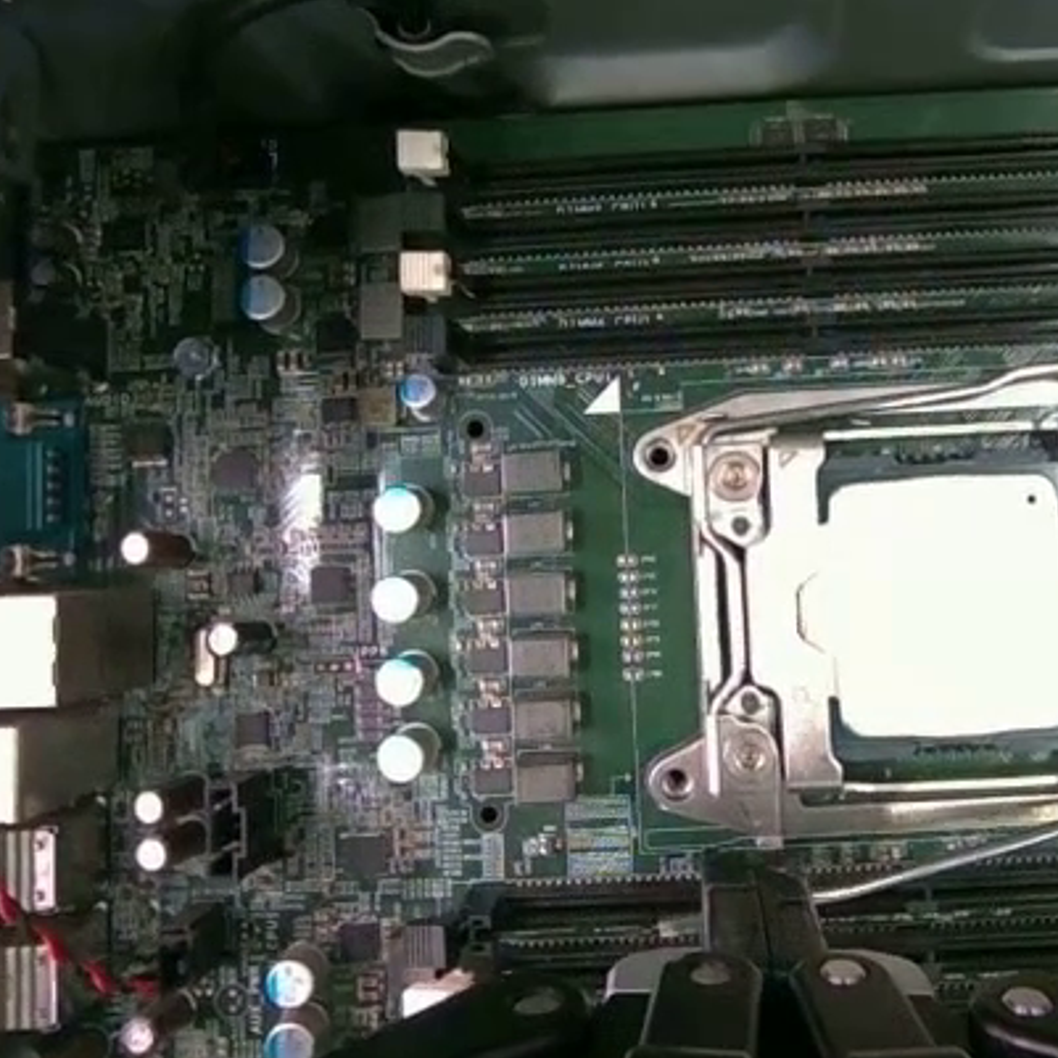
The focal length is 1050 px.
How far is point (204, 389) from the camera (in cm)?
18.5
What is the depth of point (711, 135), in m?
0.19
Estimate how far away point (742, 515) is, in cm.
17.7
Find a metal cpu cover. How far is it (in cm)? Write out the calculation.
Location: (935, 565)
Edge pixels: (918, 388), (957, 825)
Size in the image = √((957 - 918)² + (825 - 388)²) = 439 px
Real size ≈ 7.4 cm
Depth = focal length × real size / size in the image = 1050 × 7.4 / 439 = 17.7 cm
